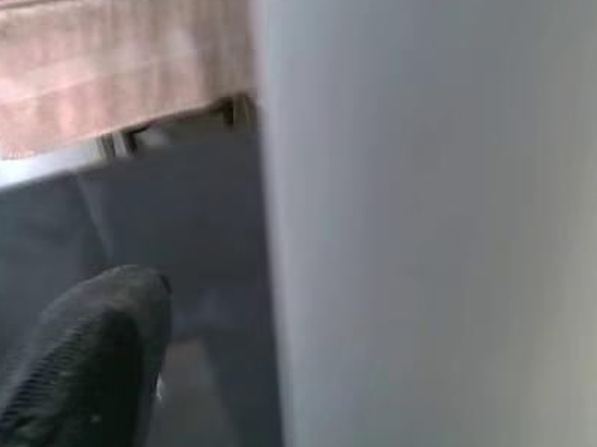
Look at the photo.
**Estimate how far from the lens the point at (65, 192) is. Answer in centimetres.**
roughly 37.1 cm

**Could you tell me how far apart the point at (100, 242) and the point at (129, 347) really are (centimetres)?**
roughly 27.1 cm

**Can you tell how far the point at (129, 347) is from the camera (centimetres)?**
roughly 7.6 cm

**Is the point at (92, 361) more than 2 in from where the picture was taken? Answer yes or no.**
yes

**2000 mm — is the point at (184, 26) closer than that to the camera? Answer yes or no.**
yes

